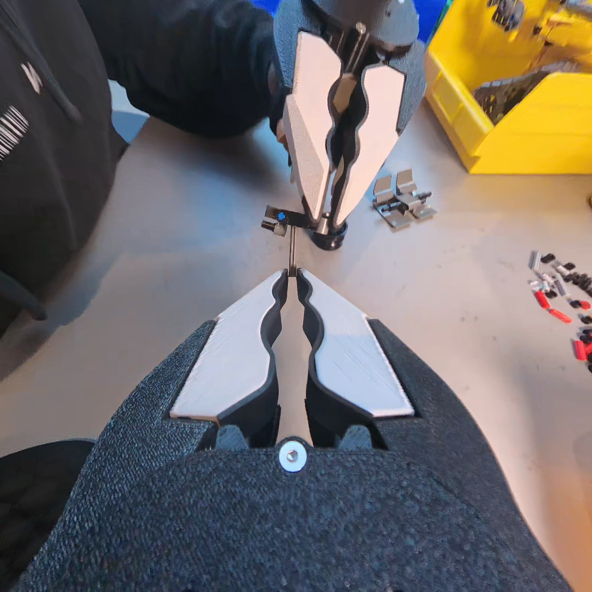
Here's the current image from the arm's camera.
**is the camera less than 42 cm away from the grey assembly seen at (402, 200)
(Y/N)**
Y

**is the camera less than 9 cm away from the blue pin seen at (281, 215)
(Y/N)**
N

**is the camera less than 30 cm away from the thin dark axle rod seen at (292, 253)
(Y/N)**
Y

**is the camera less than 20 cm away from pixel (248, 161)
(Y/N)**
N

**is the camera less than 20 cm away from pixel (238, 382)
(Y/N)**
Y

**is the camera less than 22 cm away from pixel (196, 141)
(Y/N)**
N

